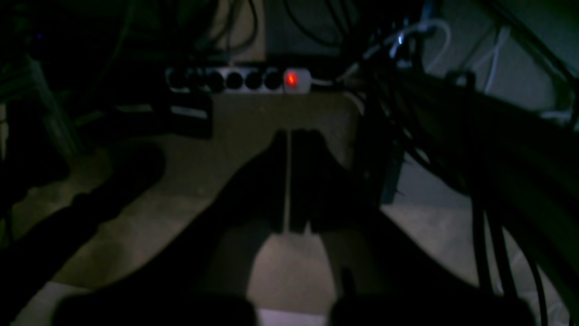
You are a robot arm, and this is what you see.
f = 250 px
[INFO] distance from camera to the spot at pixel [563, 79]: 254 mm
[INFO] sensor-to-spot at pixel [243, 109] distance: 281 mm
[INFO] line length the spot at pixel [243, 141] to the spot at pixel [243, 109]: 39 mm
[INFO] measured distance the spot at pixel [563, 79] to the spot at pixel [175, 163]: 452 mm
[INFO] camera range to the spot at pixel [175, 163]: 316 mm
[INFO] estimated depth of the spot at pixel [243, 141]: 299 mm
